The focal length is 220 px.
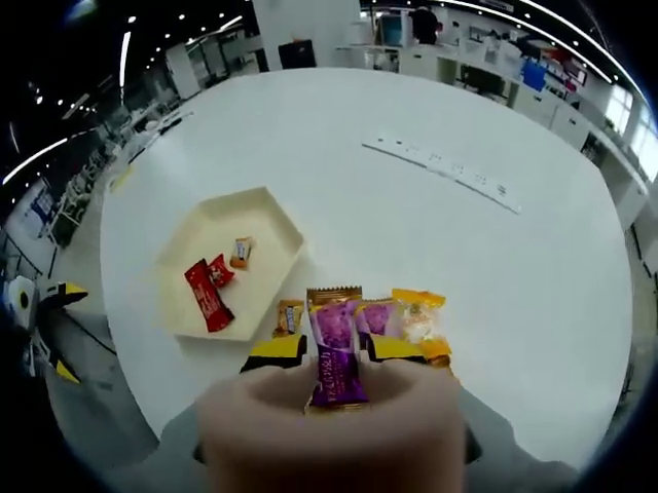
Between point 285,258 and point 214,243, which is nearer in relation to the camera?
point 285,258

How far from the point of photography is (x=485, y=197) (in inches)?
10.38

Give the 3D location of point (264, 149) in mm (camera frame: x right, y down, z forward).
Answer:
(-139, -186, 394)

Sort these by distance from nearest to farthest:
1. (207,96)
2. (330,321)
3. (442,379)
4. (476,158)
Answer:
1. (442,379)
2. (330,321)
3. (476,158)
4. (207,96)

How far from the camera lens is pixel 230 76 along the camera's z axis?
14.780 ft

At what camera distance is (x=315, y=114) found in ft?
1.514

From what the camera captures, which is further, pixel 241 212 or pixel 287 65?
pixel 287 65

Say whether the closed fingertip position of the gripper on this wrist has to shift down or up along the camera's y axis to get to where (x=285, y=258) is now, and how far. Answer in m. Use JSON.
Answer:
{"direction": "up", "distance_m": 0.038}

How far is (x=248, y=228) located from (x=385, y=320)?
0.202 meters

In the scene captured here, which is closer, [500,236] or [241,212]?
[500,236]

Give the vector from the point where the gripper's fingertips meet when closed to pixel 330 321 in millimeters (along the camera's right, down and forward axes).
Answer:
(-14, -4, 6)

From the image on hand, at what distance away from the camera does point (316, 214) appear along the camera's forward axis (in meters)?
0.278

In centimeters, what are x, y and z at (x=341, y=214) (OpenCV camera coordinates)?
(1.0, -3.6, 27.3)

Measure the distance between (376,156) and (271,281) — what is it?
0.834 feet

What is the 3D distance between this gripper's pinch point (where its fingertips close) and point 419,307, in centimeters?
8.4

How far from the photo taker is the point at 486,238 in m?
0.227

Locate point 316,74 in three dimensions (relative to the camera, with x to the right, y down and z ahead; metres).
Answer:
(-0.080, -0.743, 0.752)

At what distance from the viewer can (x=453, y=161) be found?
12.31 inches

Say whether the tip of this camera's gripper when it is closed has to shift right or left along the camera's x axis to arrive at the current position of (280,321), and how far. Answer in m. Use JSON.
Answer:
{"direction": "left", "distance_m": 0.064}

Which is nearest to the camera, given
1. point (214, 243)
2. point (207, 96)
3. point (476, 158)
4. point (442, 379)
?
point (442, 379)

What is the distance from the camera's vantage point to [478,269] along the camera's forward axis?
20.8cm

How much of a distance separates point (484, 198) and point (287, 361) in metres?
0.324

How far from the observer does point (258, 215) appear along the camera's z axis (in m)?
0.279

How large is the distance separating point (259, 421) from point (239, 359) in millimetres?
179

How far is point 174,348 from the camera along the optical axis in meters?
0.192

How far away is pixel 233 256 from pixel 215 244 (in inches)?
2.06

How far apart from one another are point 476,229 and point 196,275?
354 millimetres
